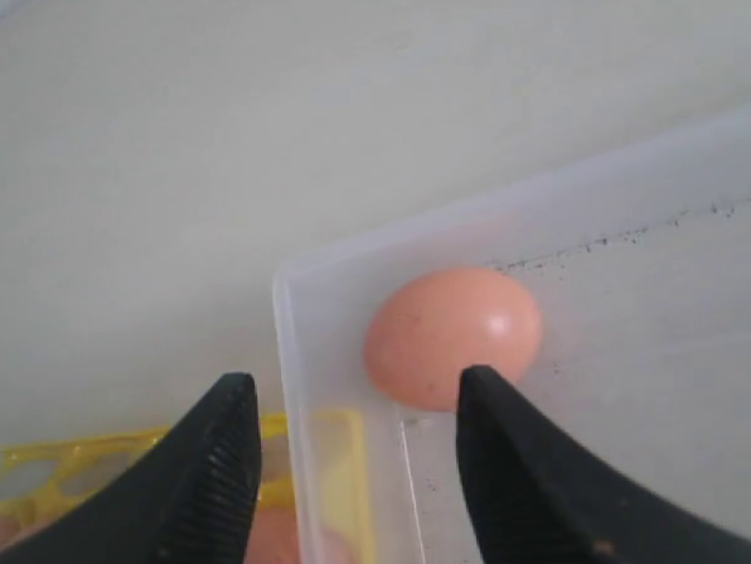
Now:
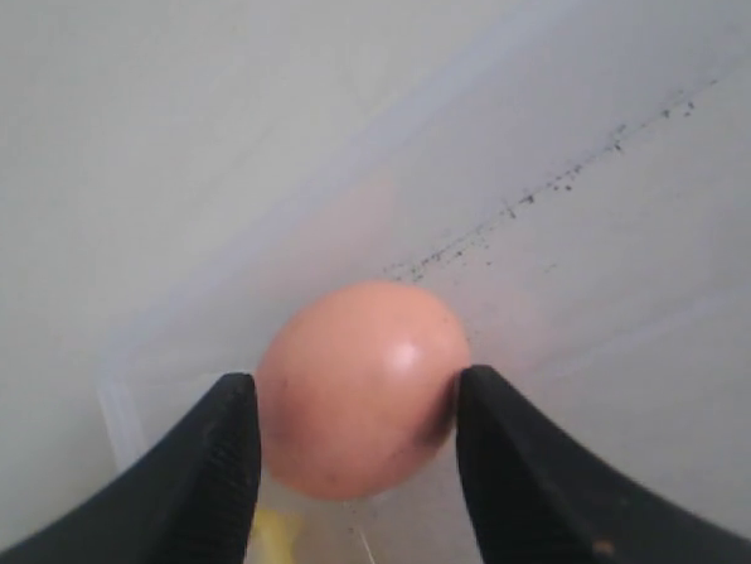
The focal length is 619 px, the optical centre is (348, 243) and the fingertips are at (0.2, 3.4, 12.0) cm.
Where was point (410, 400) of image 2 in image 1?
[496, 355]
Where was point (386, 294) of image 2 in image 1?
[484, 281]
